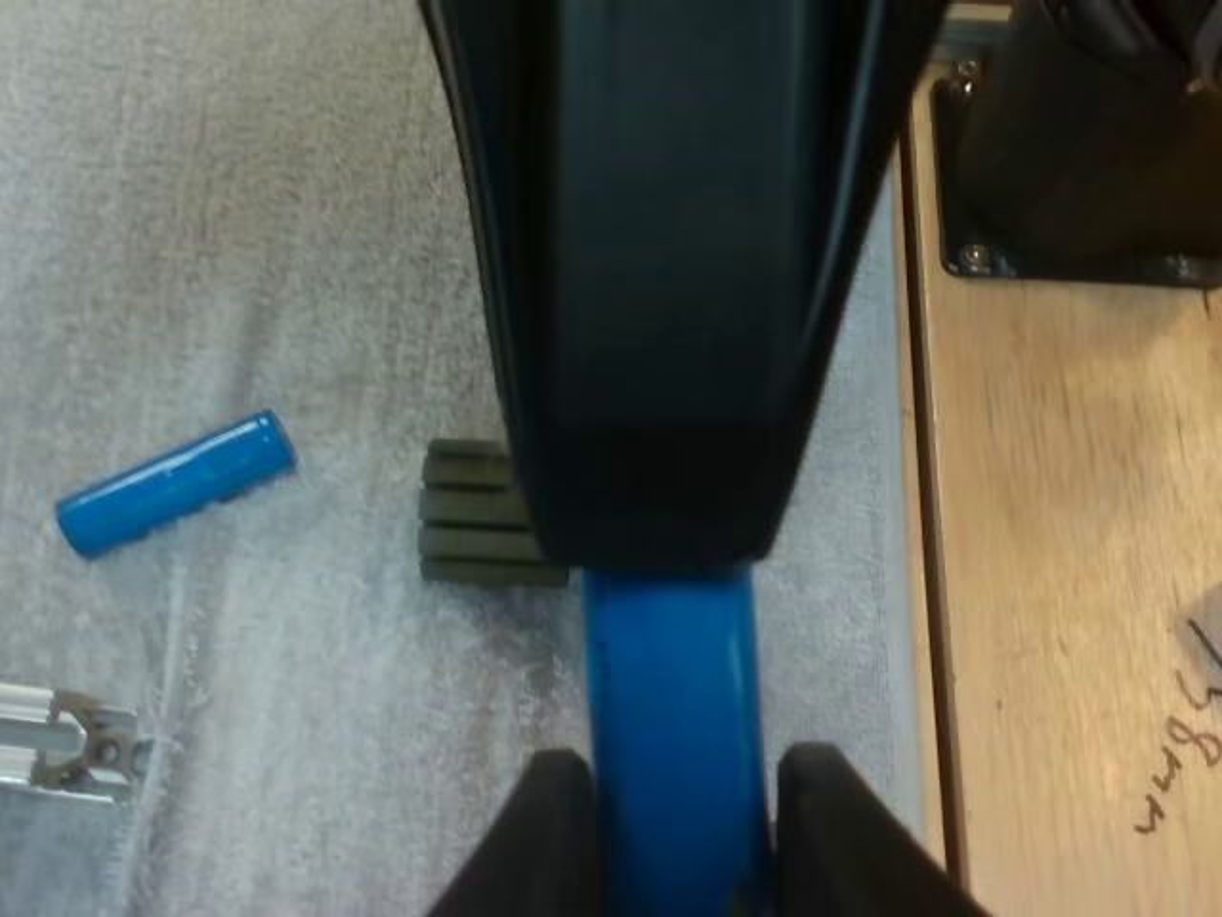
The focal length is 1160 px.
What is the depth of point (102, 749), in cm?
30.6
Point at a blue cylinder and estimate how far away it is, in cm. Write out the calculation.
Pixel: (117, 511)
Edges: (63, 533), (285, 436)
Size in pixels = sqrt((285 - 63)**2 + (533 - 436)**2) = 242 px
True size ~ 6.5 cm
Distance from the camera = focal length * true size / size in pixels = 1160 * 6.5 / 242 = 31.2 cm
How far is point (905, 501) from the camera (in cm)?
35.2
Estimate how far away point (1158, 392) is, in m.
0.370
